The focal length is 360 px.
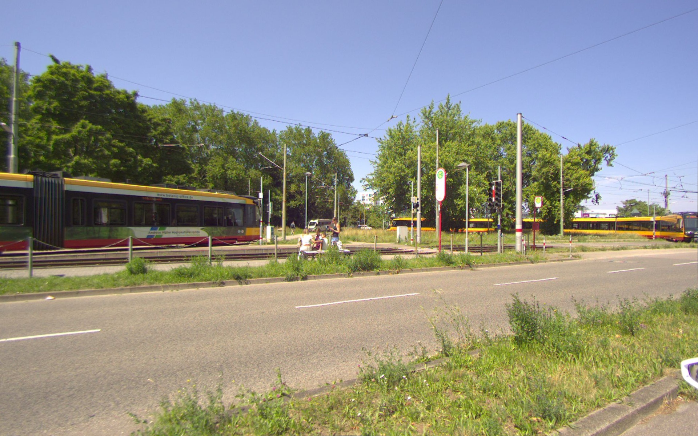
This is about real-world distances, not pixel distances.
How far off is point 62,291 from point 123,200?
11.6 metres

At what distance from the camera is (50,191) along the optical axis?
1543 centimetres

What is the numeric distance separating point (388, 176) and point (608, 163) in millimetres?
30658

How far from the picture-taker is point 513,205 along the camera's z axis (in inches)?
2525

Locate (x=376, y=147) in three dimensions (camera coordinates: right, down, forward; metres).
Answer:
(4.27, -12.08, 61.74)

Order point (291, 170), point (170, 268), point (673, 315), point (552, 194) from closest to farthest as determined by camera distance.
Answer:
point (673, 315)
point (170, 268)
point (552, 194)
point (291, 170)

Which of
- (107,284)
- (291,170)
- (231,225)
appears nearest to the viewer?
(107,284)

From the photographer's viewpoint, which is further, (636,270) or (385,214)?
(385,214)

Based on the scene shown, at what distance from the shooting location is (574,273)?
12.0 metres

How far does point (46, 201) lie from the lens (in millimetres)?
15343

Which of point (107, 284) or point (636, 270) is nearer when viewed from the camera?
point (107, 284)

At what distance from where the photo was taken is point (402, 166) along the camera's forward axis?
5565cm

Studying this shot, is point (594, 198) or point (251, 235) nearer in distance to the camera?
point (251, 235)

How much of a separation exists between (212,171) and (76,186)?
47.5m

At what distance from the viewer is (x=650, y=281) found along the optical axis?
10075mm

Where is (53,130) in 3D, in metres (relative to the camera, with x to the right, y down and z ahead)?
(-31.87, -9.25, 38.24)

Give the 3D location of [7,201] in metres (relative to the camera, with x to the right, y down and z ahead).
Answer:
(-15.46, -0.82, 16.09)

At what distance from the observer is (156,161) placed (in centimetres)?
3964

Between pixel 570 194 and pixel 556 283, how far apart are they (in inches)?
1774

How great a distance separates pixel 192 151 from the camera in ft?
228

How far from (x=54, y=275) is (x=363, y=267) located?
8139 mm

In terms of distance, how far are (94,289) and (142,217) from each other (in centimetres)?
1470

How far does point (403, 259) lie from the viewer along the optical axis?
43.3ft
